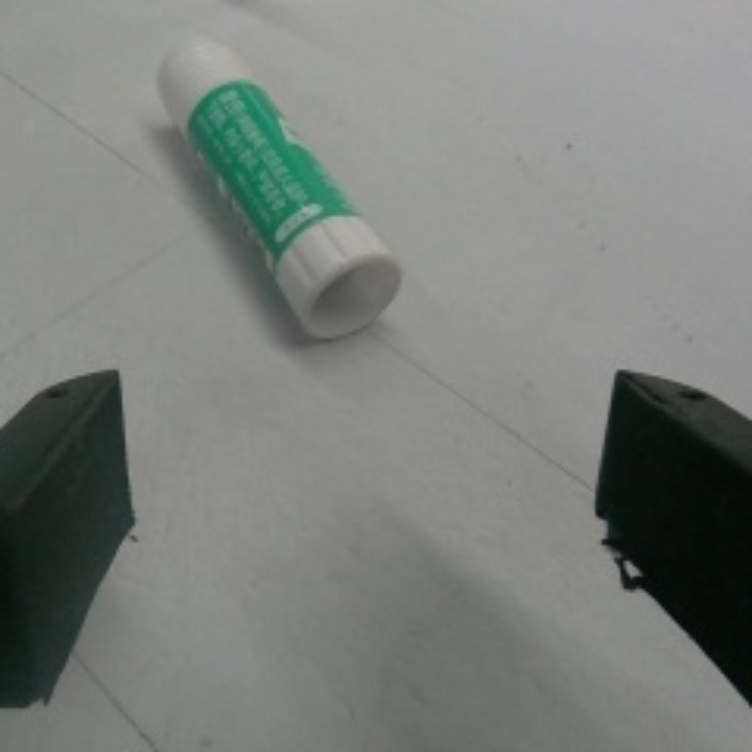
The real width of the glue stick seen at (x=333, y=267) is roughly 2.2 centimeters.
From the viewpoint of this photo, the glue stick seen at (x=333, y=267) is 14.5 centimeters away.
